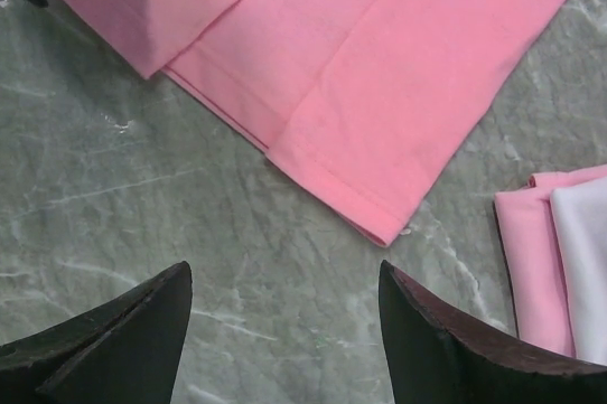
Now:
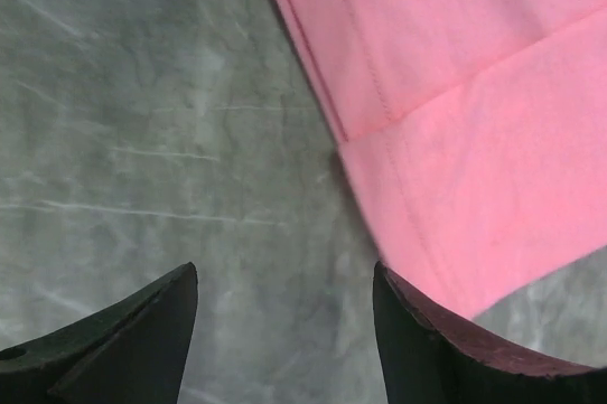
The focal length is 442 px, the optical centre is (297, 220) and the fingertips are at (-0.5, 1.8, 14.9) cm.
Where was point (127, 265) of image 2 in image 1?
[110, 228]
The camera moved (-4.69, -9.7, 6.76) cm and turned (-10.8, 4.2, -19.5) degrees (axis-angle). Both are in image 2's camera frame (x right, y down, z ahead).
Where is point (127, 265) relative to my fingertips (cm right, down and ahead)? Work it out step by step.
Match in image 1: (110, 228)
Lens distortion: small
With the camera's turn undone = (110, 228) rotated by (10.8, -4.2, 19.5) degrees = (88, 71)
Disparity in y = 71 - 265 = -194 px
Pixels from centre = 71 - 220 = -149 px
Depth = (focal length * move down - pixels from centre * move ahead) / disparity = (442 * (-9.7) - (-149) * 6.76) / (-194) = (-4287.4 - (-1007.24)) / (-194) = -3280.16 / (-194) = 16.9 cm
Right of the camera = (x - centre x) * depth / focal length = (127 - 297) * 16.9 / 442 = -6.5 cm
Down from the camera = (y - centre y) * depth / focal length = (265 - 220) * 16.9 / 442 = 1.7 cm
From the fingertips = (right, down, depth) - fingertips = (-6.5, 1.7, 16.9) - (-0.5, 1.8, 14.9) = (-6.0, -0.1, 2.0) cm
If I closed now, would that point be between the fingertips? no
